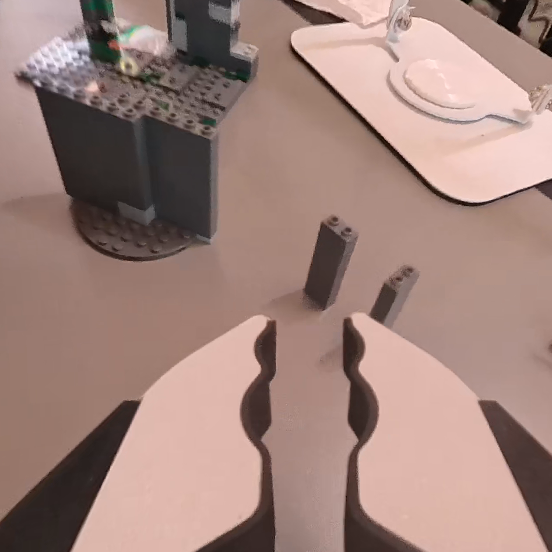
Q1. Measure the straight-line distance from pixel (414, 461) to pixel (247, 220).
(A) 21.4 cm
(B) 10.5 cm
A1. (A) 21.4 cm

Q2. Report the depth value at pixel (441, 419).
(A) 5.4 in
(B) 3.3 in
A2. (B) 3.3 in

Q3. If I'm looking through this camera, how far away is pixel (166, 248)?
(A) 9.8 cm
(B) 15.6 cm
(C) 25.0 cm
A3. (C) 25.0 cm

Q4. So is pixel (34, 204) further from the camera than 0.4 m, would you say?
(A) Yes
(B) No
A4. (B) No

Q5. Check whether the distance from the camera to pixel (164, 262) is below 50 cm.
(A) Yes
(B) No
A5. (A) Yes

